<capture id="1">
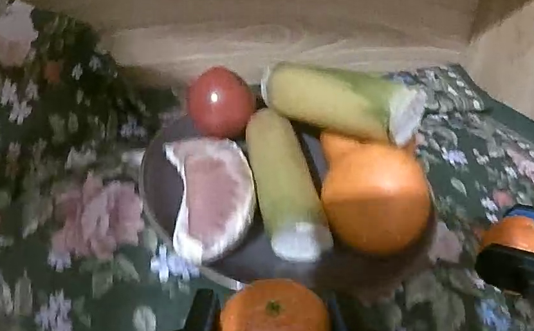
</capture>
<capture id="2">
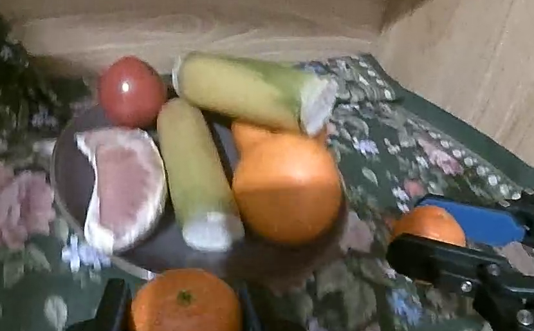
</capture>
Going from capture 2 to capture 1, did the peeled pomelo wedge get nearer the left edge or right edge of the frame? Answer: right edge
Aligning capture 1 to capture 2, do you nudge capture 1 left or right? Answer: left
